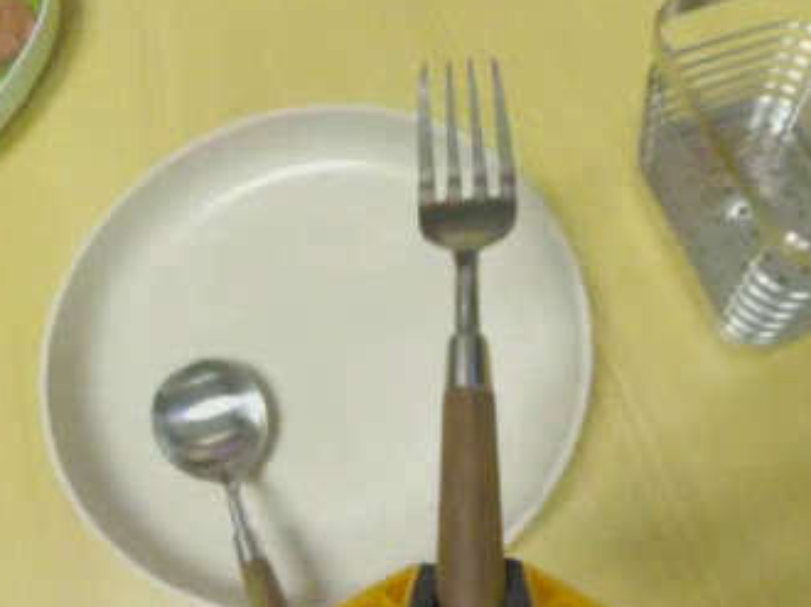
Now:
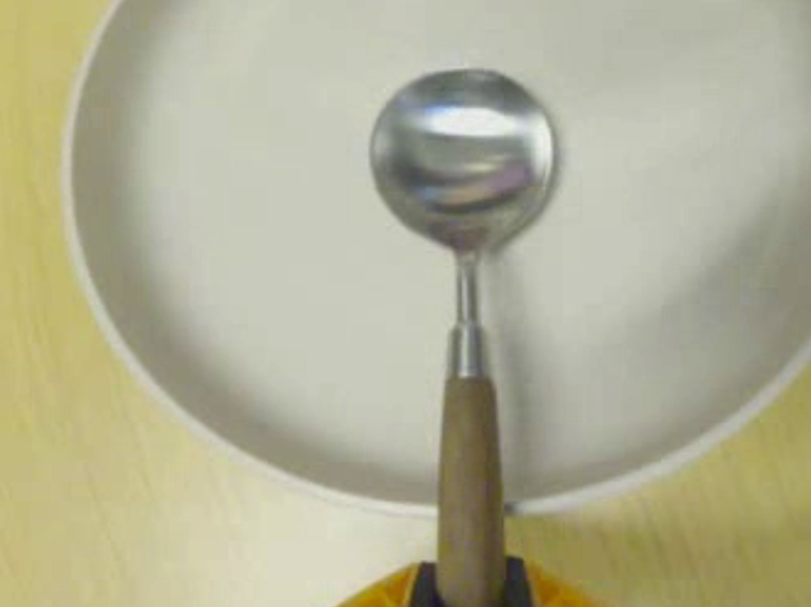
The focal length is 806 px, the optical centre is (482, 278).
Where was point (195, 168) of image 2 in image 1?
[133, 382]
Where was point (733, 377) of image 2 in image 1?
hidden
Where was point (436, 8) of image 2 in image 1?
[301, 270]
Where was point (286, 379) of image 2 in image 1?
[189, 534]
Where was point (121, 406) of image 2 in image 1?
[82, 543]
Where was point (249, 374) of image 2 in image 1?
[165, 529]
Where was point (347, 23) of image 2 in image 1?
[240, 279]
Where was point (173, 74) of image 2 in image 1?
[119, 312]
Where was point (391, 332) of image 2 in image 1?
[259, 506]
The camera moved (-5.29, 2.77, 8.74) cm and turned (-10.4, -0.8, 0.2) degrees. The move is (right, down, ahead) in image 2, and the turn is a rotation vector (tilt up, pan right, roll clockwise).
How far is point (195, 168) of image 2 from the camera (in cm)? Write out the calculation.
Match in image 1: (133, 382)
Lens distortion: too large to triangulate
Depth by eye ≈ 20.6 cm
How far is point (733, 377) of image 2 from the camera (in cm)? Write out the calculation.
Match in image 1: hidden, so can't triangulate
Depth by eye ≈ 16.9 cm
